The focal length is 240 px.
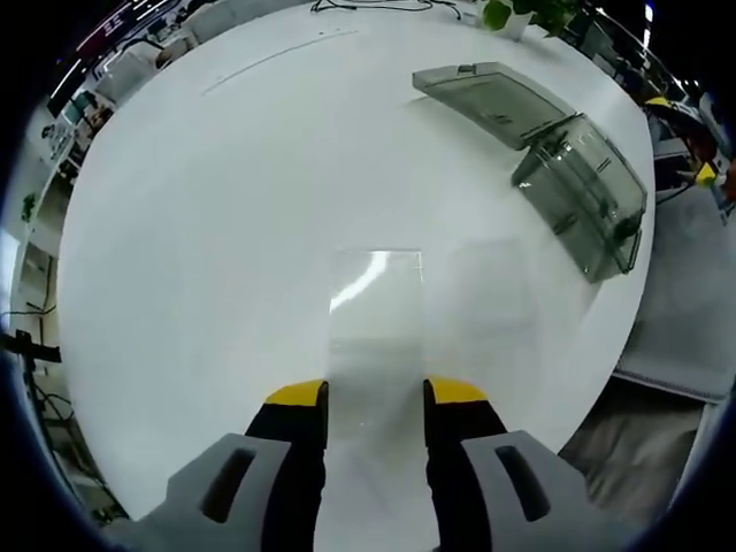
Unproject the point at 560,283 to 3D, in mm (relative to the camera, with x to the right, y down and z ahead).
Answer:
(138, 6, 140)

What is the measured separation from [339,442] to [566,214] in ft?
0.690

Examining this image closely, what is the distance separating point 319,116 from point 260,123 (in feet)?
0.195

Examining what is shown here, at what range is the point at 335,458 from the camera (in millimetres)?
111

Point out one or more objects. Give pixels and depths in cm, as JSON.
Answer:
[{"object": "divider", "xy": [375, 299], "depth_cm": 13.7}]

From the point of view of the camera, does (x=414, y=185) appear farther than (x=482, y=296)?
Yes

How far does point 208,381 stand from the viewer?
0.120 meters

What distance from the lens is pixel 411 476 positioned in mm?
107

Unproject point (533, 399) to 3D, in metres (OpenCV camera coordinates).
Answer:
(0.105, 0.082, 0.119)

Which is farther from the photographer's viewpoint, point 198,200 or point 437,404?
point 198,200

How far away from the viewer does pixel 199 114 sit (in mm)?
196

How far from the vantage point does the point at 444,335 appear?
13.1cm

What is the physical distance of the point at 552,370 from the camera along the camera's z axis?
0.404 feet

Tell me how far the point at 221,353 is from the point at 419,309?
0.126m

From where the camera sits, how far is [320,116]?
0.180 meters

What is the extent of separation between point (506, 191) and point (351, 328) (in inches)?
5.96

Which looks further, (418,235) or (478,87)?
(478,87)

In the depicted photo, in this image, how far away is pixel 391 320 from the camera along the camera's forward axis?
13.4 cm
